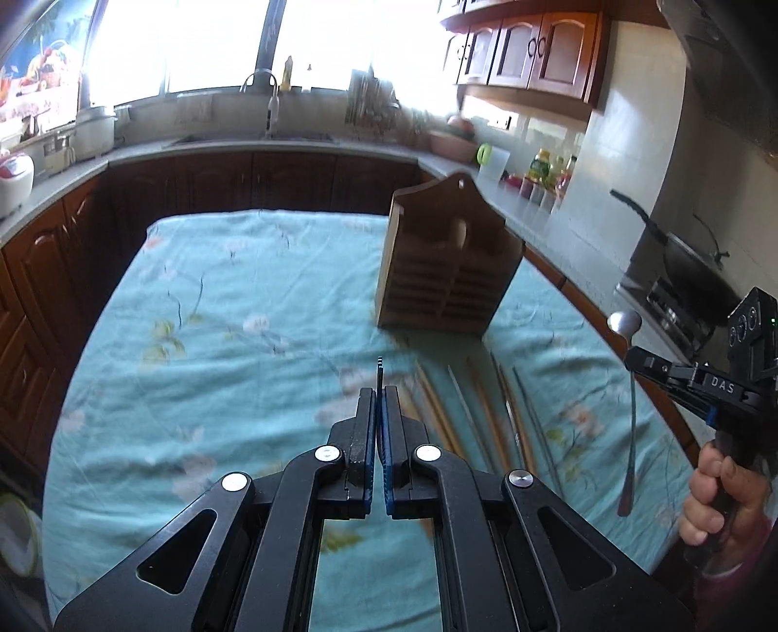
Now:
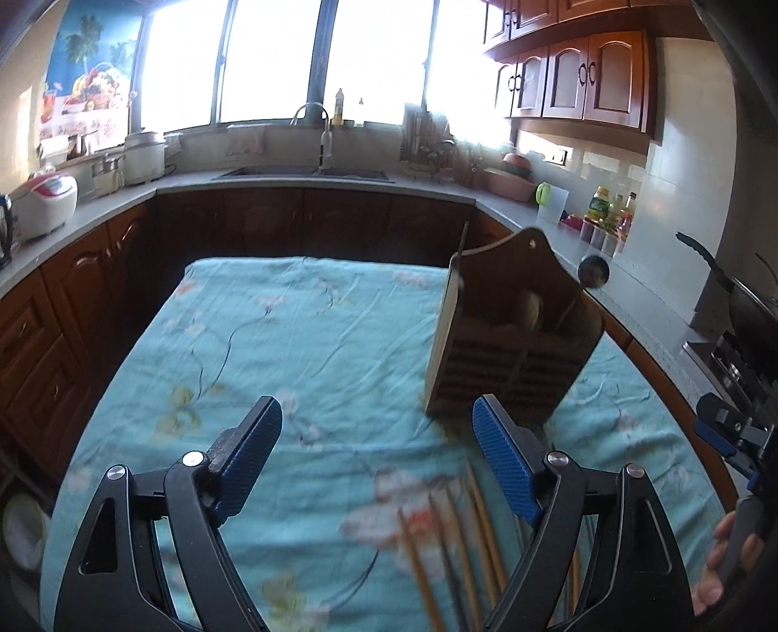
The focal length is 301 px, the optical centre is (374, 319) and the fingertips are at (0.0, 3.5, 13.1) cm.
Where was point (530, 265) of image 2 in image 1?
[459, 201]
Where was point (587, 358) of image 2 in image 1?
[512, 274]
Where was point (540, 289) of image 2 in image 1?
[468, 217]
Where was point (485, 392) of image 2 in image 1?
[427, 303]
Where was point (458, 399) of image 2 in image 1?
[405, 312]
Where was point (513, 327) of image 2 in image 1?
[446, 245]
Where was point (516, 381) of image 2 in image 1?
[452, 294]
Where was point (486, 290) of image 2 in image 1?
[423, 218]
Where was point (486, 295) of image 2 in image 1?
[423, 222]
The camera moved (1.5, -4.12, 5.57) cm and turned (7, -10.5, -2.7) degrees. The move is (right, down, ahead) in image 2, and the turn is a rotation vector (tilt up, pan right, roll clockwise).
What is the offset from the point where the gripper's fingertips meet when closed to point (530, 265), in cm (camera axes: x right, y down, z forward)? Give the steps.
In image 1: (459, 201)
Lens distortion: too large to triangulate
Depth by eye ≈ 24.6 cm
Right of the camera ≈ 14.3 cm
Down from the camera ≈ -4.9 cm
From the fingertips = (right, down, depth) − fingertips = (14.3, -4.9, 24.6) − (0.0, 3.5, 13.1) = (14.3, -8.4, 11.5) cm
Is that point where the fingertips would close? no
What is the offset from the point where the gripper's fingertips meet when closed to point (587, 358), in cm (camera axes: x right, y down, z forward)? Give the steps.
In image 1: (512, 274)
Lens distortion: too large to triangulate
Depth by eye ≈ 22.4 cm
Right of the camera ≈ 19.6 cm
Down from the camera ≈ 3.6 cm
From the fingertips = (right, down, depth) − fingertips = (19.6, 3.6, 22.4) − (0.0, 3.5, 13.1) = (19.6, 0.1, 9.3) cm
Is that point where the fingertips would close? no
